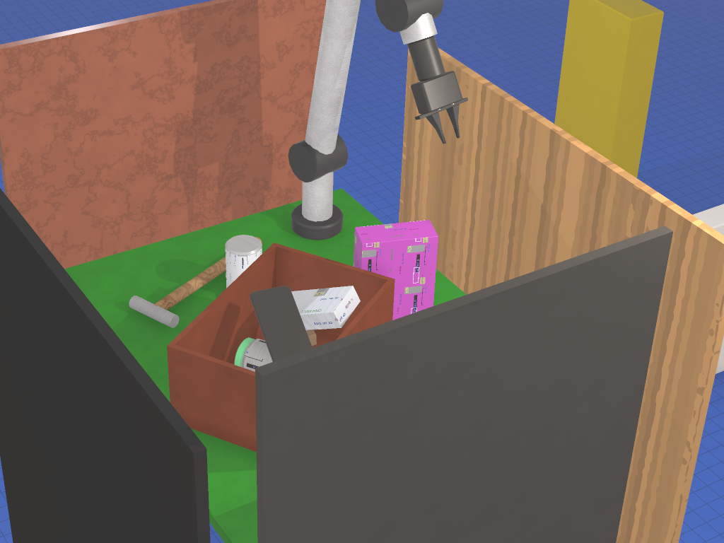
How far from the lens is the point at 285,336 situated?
99.16 inches

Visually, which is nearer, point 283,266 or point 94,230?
point 283,266

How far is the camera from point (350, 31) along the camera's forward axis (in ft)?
9.048

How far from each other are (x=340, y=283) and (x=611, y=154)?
2.028 m

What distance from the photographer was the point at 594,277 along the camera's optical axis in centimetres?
224.6

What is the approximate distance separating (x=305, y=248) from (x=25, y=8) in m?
3.499

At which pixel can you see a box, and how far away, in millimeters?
[326,306], 2558 millimeters

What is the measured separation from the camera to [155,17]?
2825 mm

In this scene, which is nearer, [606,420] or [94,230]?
[606,420]

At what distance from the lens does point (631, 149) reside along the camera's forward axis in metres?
4.519

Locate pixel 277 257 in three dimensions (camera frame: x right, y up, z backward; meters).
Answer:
(-0.164, 0.027, -2.718)

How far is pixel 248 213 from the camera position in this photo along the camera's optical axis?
3.213 meters

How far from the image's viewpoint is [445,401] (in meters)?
2.196

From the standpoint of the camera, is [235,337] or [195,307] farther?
[195,307]

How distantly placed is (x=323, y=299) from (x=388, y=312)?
0.451 ft

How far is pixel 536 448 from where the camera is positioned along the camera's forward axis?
2394 millimetres

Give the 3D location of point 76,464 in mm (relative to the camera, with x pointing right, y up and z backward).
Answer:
(-518, -349, -2533)

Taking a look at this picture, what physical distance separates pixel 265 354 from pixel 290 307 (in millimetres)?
99

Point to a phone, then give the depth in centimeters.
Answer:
(280, 322), 253.5 centimeters
